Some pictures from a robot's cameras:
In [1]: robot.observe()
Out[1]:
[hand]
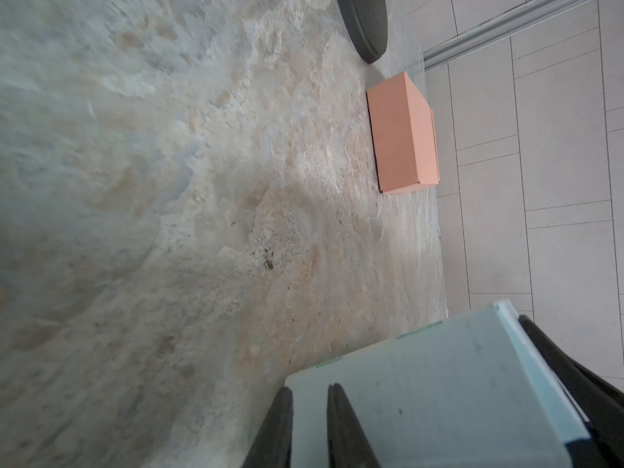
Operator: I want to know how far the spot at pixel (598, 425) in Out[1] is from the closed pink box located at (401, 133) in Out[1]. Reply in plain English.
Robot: Between the spot at pixel (598, 425) in Out[1] and the closed pink box located at (401, 133) in Out[1], the distance is 239 mm.
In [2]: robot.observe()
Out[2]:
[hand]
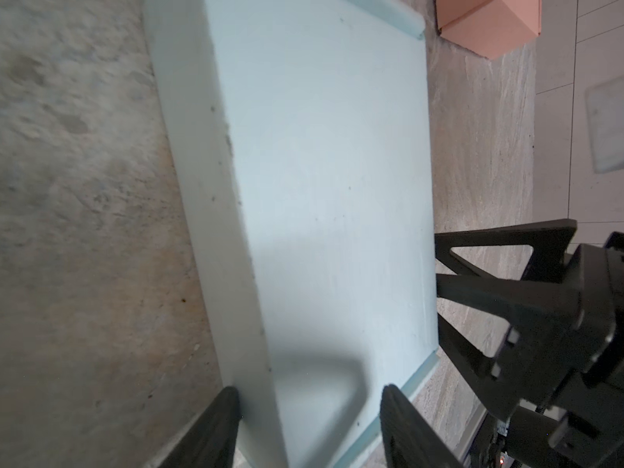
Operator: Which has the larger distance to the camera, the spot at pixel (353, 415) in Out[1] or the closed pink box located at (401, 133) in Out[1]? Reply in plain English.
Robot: Between the spot at pixel (353, 415) in Out[1] and the closed pink box located at (401, 133) in Out[1], the object deeper in the scene is the closed pink box located at (401, 133) in Out[1].
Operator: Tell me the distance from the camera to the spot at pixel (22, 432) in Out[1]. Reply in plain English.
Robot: In camera coordinates, the spot at pixel (22, 432) in Out[1] has a depth of 62 mm.
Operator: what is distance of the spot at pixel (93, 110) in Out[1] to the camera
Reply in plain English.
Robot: The camera sees the spot at pixel (93, 110) in Out[1] at a depth of 84 mm.
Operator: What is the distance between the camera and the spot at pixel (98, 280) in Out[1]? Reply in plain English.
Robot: The spot at pixel (98, 280) in Out[1] has a depth from the camera of 79 mm.
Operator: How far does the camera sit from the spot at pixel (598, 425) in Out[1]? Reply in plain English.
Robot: The spot at pixel (598, 425) in Out[1] lies at roughly 113 mm from the camera.
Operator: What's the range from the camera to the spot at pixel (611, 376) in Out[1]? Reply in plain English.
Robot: Looking through the camera, the spot at pixel (611, 376) in Out[1] is about 528 mm away.
